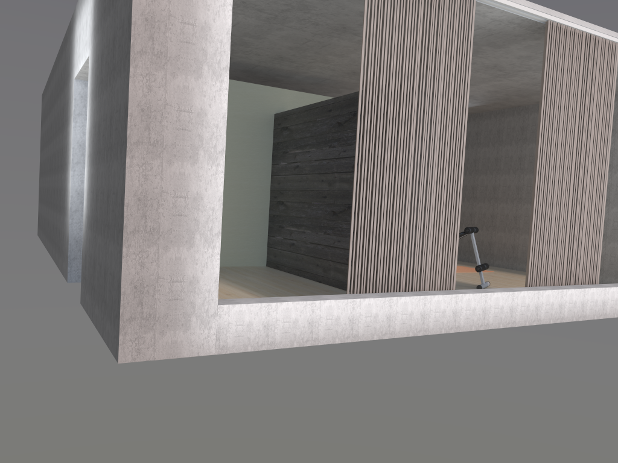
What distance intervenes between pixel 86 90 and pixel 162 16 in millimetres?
2931

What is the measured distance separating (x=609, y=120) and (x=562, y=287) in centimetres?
183

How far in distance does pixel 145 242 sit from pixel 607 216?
22.9 ft

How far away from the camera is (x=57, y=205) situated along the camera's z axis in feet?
22.6

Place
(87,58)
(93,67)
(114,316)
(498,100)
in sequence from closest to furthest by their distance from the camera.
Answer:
(114,316) → (93,67) → (87,58) → (498,100)

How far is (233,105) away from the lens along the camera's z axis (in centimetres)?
718

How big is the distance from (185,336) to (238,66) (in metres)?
5.14

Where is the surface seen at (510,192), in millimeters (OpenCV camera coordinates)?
(3457, -677, 9166)

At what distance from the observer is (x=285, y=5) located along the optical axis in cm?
502

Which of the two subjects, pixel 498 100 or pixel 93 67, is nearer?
pixel 93 67

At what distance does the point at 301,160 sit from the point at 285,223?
90 cm

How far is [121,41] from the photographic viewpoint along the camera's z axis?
320 centimetres

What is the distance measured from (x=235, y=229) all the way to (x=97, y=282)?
3.60 m

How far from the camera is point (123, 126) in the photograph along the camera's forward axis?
307 centimetres

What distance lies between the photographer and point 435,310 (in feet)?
13.8

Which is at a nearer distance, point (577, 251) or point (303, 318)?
point (303, 318)

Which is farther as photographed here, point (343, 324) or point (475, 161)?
point (475, 161)

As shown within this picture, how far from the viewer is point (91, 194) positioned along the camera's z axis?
164 inches

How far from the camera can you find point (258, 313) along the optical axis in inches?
136

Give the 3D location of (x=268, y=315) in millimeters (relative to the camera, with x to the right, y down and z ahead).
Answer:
(-265, 548, 3482)

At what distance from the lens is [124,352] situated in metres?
3.04

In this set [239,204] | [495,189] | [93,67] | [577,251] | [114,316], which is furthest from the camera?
[495,189]

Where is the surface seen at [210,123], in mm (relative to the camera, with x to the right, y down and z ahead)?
(-585, -643, 3195)
